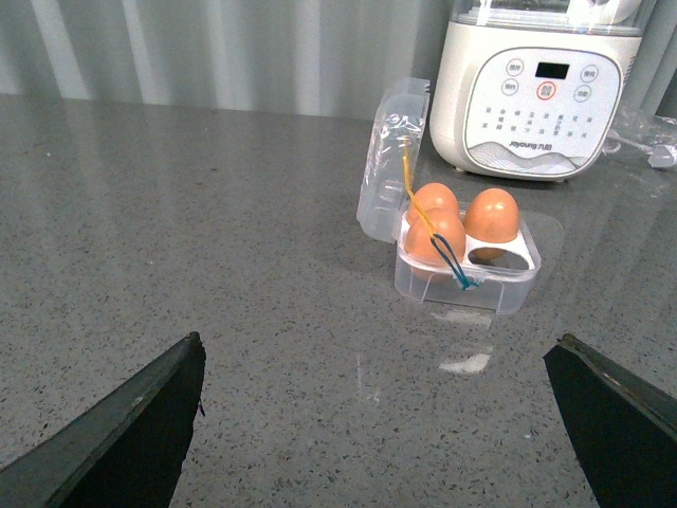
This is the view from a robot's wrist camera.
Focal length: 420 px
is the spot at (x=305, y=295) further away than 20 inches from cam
no
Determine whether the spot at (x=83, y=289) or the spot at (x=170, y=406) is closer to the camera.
spot at (x=170, y=406)
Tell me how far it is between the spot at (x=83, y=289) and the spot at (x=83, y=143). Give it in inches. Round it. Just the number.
14
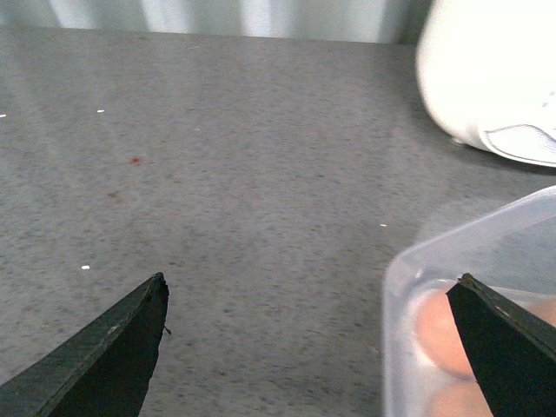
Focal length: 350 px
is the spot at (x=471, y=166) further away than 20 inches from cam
no
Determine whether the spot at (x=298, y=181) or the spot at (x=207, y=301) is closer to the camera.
spot at (x=207, y=301)
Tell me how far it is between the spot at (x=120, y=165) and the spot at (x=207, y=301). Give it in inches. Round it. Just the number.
7
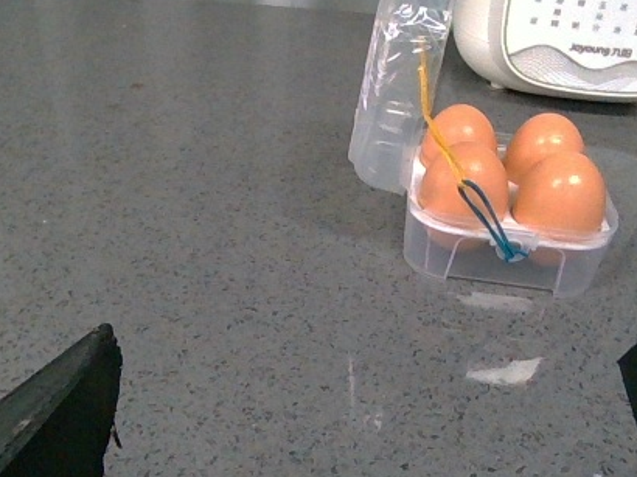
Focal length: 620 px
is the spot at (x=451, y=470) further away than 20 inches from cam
no
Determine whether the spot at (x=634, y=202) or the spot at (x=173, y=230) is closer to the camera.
spot at (x=173, y=230)
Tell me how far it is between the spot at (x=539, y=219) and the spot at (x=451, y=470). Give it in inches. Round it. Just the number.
5
